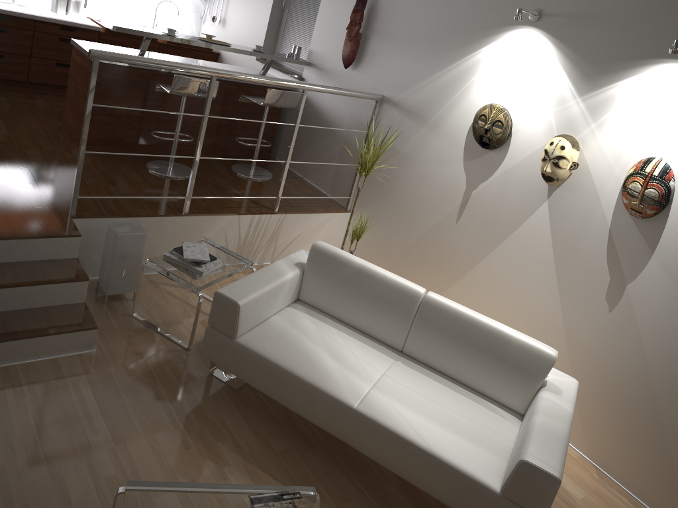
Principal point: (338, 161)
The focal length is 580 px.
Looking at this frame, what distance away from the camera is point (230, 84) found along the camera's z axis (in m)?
5.36

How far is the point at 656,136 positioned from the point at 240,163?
3.58 meters

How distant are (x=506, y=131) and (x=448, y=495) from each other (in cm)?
221

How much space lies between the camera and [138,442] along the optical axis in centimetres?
264

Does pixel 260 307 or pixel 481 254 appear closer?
pixel 260 307

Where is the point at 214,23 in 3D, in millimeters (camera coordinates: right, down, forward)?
(-1532, -1703, 7154)

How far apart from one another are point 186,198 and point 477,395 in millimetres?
2285

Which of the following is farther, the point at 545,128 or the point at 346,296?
the point at 545,128

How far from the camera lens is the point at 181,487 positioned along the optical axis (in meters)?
2.18

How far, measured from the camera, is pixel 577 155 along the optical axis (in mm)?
3452

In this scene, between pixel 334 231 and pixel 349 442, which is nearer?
pixel 349 442

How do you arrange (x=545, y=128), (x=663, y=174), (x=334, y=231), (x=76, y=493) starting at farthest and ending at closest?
(x=334, y=231) → (x=545, y=128) → (x=663, y=174) → (x=76, y=493)

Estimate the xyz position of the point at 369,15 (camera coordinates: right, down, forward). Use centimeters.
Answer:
(26, -125, 497)

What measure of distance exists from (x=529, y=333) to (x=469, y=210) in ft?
2.94

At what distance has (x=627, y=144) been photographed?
128 inches

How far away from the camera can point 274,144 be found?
6022mm

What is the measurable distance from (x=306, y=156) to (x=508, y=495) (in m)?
3.65

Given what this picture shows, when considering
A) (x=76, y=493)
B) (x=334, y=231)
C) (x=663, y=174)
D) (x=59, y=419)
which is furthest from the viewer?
(x=334, y=231)

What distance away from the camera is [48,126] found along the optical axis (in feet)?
16.8

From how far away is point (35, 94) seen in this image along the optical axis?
595 cm

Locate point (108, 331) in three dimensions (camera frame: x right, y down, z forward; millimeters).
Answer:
(-1328, 981, 3347)

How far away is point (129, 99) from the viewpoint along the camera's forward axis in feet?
15.9

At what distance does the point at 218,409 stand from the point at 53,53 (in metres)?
4.45
